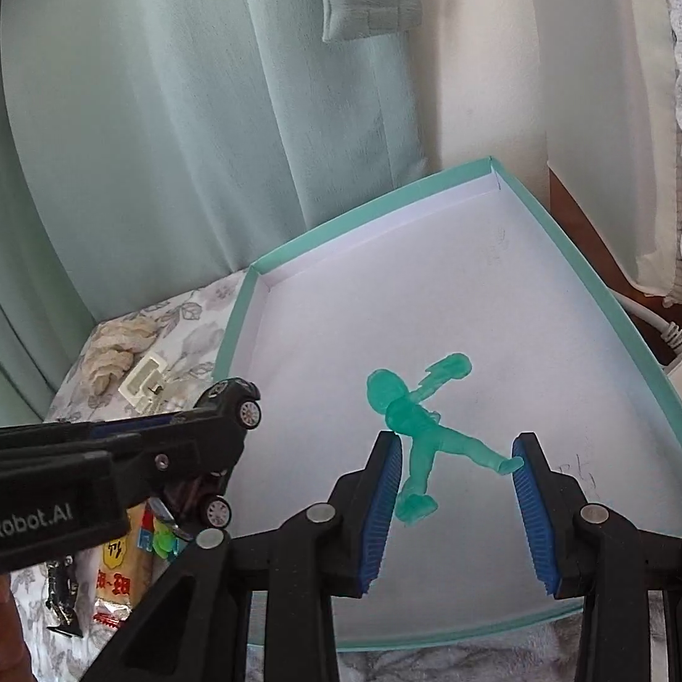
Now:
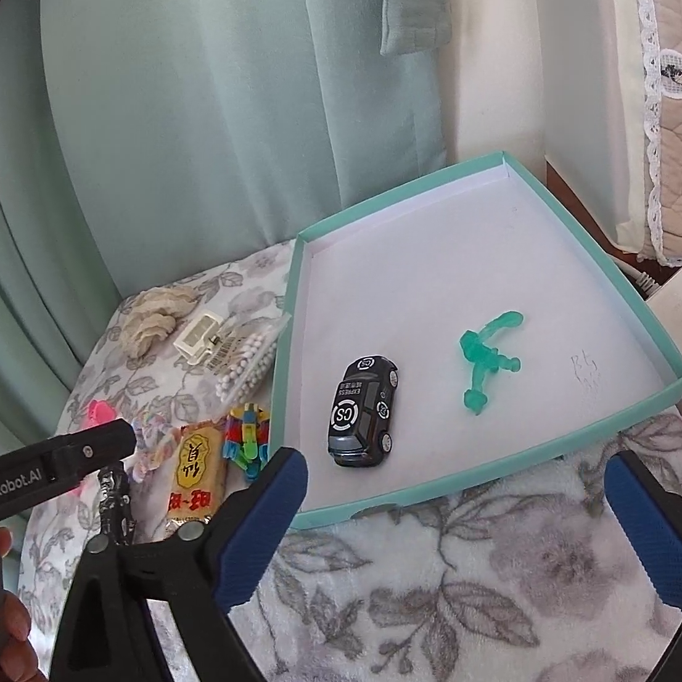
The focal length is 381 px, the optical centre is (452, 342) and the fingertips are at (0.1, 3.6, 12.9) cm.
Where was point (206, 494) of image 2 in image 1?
[126, 581]
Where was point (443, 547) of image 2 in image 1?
out of view
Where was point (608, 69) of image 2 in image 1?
[622, 35]
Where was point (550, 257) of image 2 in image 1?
[546, 300]
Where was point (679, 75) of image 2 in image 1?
out of view
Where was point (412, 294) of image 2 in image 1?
[365, 346]
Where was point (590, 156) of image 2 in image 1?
[602, 157]
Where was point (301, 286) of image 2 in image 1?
[246, 330]
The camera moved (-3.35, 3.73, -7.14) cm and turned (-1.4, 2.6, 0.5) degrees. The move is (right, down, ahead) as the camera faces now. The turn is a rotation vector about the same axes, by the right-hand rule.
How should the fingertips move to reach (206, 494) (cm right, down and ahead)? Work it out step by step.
In image 1: (126, 581)
Lens distortion: too large to triangulate
Depth ≈ 18.4 cm
Right of the camera ≈ -15.0 cm
Down from the camera ≈ 9.3 cm
Offset = (right, down, depth) - fingertips = (-15.0, 9.3, 18.4) - (0.1, 3.6, 12.9) = (-15.1, 5.7, 5.5) cm
Is that point where the fingertips would close? no
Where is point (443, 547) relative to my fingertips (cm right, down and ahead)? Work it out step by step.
In image 1: out of view, so can't triangulate
Depth ≈ 17.6 cm
Right of the camera ≈ -0.4 cm
Down from the camera ≈ 10.6 cm
Offset = (right, down, depth) - fingertips = (-0.4, 10.6, 17.6) - (0.1, 3.6, 12.9) = (-0.5, 7.0, 4.7) cm
Is that point where the fingertips would close? no
